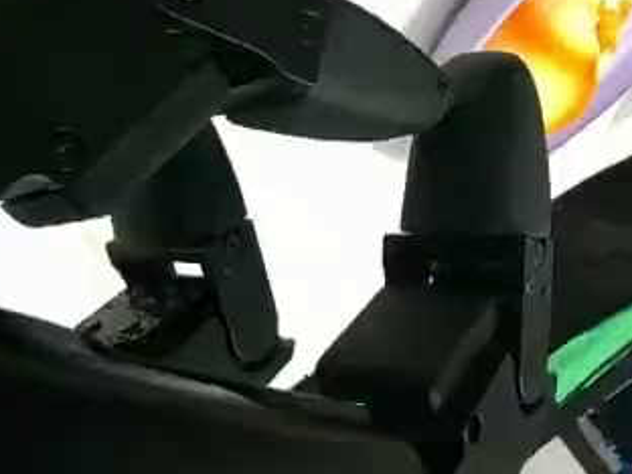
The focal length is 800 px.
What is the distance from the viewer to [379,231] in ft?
1.528

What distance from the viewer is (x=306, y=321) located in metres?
0.521

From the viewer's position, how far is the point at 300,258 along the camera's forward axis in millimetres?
429

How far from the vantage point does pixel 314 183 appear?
368 mm

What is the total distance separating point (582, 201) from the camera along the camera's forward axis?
3.304 feet

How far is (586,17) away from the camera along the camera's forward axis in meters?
0.292
